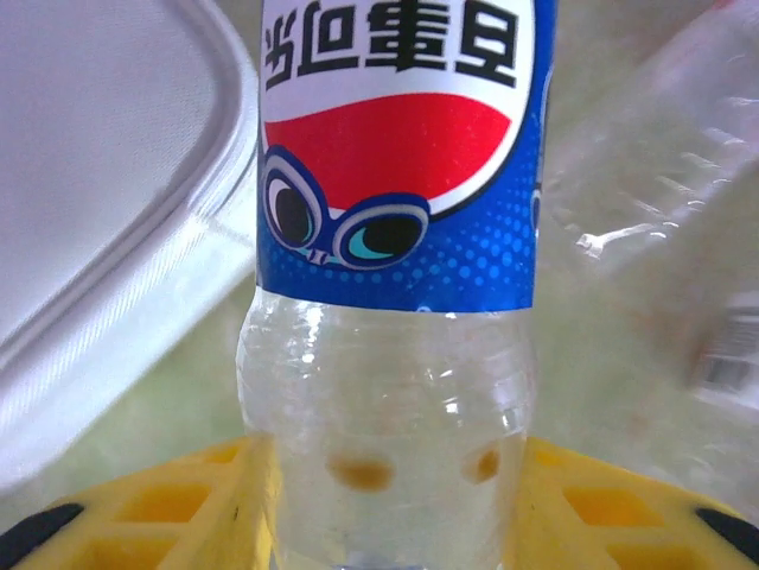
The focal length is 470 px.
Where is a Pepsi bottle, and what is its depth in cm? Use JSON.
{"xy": [386, 355], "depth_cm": 7.1}
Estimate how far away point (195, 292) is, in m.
0.199
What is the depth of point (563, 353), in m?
0.228
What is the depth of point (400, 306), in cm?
6.8
